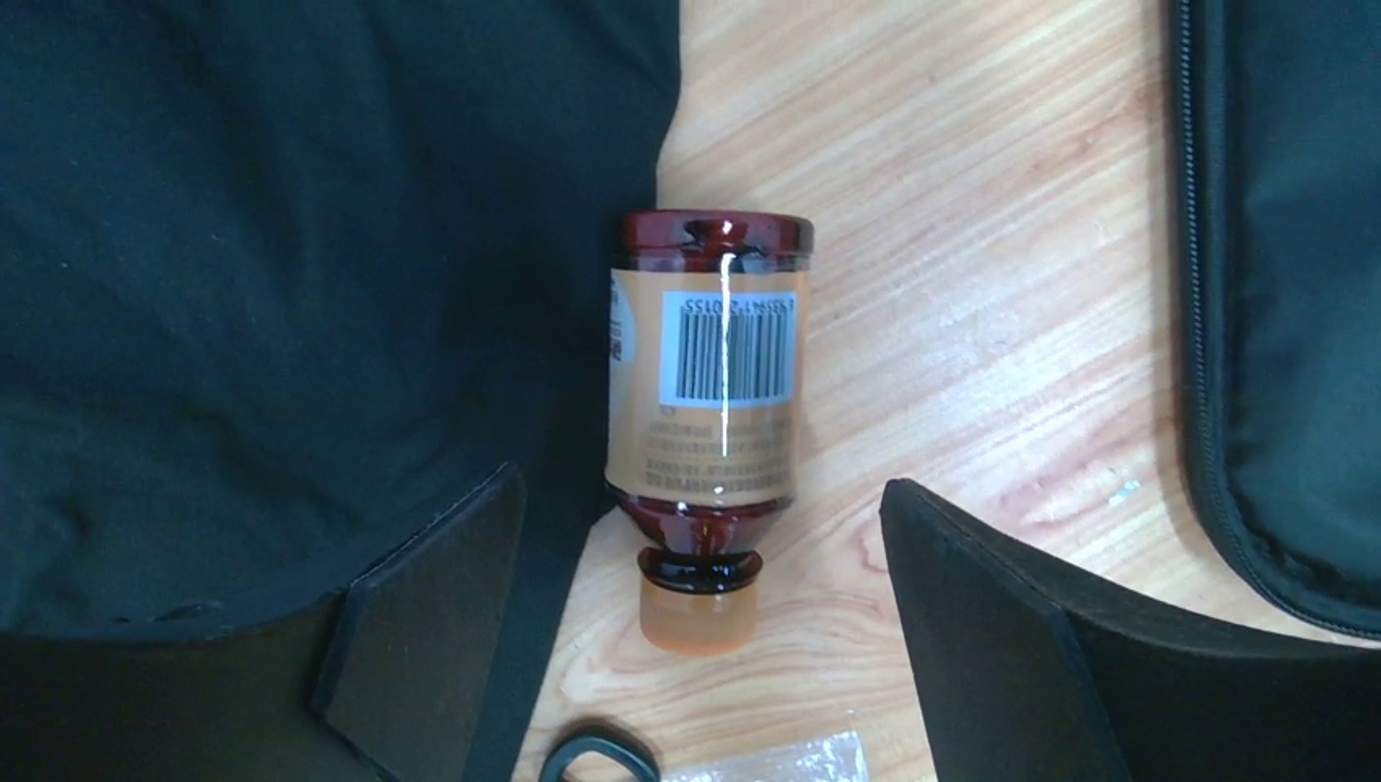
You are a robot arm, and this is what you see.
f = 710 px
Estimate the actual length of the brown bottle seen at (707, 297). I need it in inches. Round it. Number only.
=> 3
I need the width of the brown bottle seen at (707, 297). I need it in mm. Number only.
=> 40
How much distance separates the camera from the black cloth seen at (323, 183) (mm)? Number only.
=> 153
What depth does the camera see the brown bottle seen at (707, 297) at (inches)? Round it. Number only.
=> 5
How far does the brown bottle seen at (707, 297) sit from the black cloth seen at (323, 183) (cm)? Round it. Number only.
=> 9
